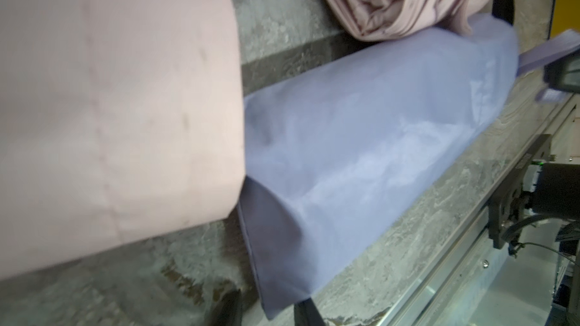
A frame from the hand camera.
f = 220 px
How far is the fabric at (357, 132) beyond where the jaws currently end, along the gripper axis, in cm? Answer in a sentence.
Measured along the approach axis, the fingertips are short of the fabric at (357, 132) by 1 centimetre.
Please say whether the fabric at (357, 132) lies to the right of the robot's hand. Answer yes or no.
Yes.
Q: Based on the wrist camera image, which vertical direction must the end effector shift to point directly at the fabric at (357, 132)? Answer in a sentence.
In the gripper's camera frame, the direction toward the fabric at (357, 132) is up.
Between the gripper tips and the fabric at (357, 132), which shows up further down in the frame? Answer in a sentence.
The gripper tips are further down in the frame.
